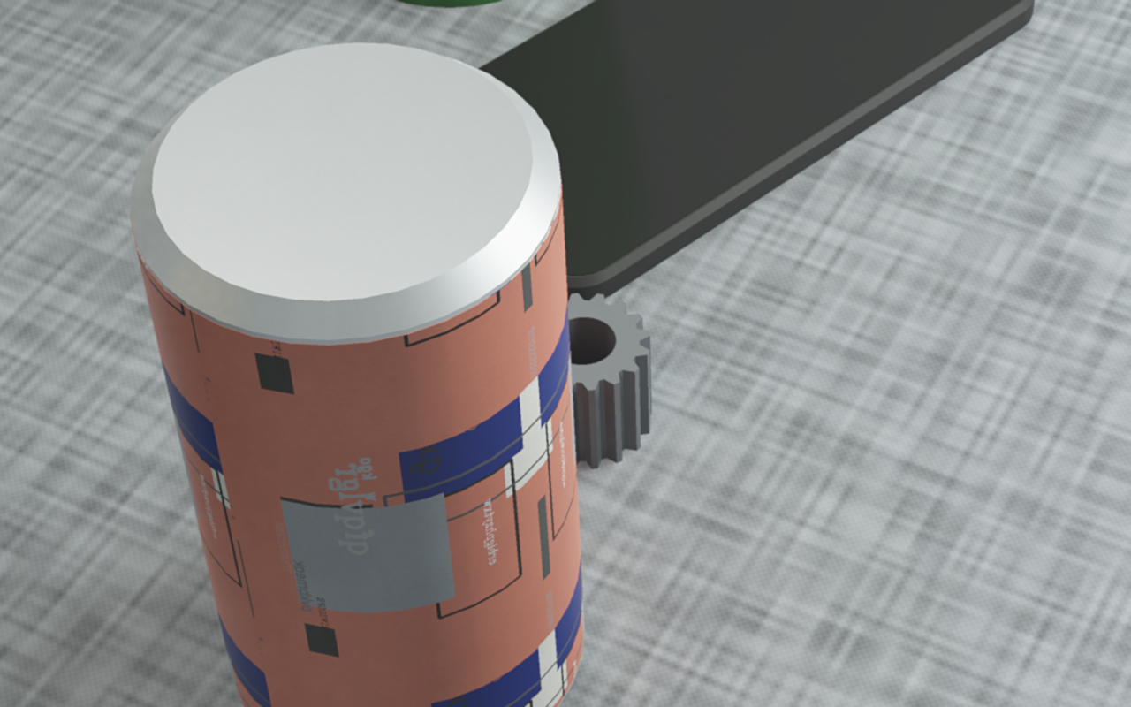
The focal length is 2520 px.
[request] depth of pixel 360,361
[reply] around 0.367 m
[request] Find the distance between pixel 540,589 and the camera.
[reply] around 0.428 m
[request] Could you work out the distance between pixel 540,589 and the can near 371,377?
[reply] around 0.072 m
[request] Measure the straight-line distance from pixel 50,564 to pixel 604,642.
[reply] around 0.109 m
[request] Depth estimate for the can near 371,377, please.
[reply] around 0.370 m
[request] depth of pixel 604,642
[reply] around 0.472 m
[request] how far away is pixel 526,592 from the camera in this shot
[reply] around 0.424 m
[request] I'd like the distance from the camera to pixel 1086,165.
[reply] around 0.556 m
